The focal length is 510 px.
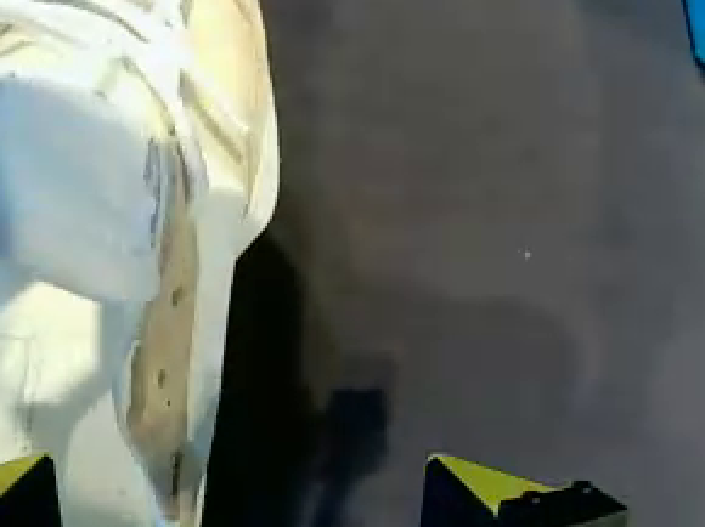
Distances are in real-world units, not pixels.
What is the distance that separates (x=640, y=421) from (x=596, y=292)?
8.2cm

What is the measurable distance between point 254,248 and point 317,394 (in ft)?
0.203

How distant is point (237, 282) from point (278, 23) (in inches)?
4.22

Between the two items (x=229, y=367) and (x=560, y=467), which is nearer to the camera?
(x=229, y=367)

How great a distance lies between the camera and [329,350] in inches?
7.75

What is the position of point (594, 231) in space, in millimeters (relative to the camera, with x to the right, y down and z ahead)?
(119, -15, 229)

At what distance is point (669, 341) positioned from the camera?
0.804 feet

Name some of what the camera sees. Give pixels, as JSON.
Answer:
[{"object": "shoe", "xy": [40, 338]}]

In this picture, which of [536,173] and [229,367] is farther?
[536,173]

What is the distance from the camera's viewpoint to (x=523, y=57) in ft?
0.723

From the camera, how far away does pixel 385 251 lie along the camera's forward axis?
20.2cm

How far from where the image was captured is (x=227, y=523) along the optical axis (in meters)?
0.188

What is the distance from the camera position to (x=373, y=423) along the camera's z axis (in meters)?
0.202

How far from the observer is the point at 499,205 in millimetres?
215

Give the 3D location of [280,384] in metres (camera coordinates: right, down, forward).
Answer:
(-0.027, 0.047, 0.192)

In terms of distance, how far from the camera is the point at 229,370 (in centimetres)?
18.7

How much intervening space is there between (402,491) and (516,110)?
6.85 inches
